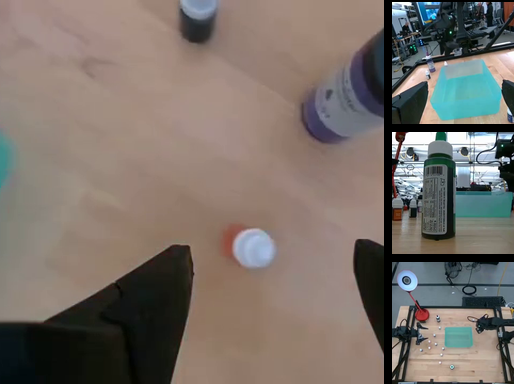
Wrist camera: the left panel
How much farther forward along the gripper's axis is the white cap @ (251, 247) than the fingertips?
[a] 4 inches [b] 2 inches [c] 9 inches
[b] 2 inches
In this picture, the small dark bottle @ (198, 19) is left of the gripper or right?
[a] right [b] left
[b] left
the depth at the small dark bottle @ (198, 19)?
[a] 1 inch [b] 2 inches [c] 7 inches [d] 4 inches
[c] 7 inches
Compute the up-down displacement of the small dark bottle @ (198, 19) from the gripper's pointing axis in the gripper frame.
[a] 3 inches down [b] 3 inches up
[b] 3 inches up
